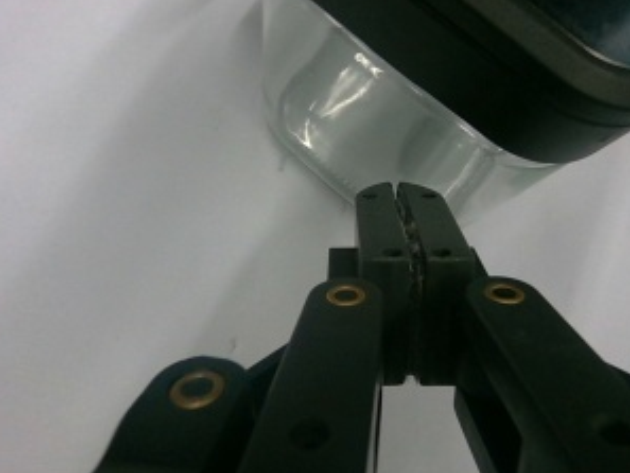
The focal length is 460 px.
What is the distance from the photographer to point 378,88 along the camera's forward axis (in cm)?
14.9

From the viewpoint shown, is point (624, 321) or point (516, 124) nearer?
point (516, 124)

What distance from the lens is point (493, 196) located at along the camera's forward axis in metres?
0.146

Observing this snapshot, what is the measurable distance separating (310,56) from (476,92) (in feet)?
0.266

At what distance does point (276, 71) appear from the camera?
0.148m

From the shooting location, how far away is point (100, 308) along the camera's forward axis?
0.407ft

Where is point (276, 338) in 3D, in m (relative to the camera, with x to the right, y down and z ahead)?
(-0.010, 0.028, 0.127)

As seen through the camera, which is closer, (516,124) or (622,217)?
(516,124)

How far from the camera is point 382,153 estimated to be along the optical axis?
0.144 meters

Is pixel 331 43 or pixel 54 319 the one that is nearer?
pixel 54 319

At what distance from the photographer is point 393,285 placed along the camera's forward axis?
0.078 meters

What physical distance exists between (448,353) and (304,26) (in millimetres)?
119

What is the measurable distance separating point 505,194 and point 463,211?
0.66 inches

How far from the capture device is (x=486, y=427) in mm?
69

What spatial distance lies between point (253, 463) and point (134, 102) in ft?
0.394

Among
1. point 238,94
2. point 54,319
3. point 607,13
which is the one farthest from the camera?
point 238,94

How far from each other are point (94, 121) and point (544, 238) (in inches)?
5.57

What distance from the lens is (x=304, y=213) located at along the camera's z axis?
137 mm

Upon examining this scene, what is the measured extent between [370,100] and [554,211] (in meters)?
0.072

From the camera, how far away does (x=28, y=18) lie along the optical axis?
142mm

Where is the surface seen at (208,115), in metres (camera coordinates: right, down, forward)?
(-0.031, -0.036, 0.141)

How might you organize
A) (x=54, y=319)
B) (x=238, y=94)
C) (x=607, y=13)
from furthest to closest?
(x=238, y=94) → (x=54, y=319) → (x=607, y=13)

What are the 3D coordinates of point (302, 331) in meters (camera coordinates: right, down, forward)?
(-0.002, 0.014, 0.066)
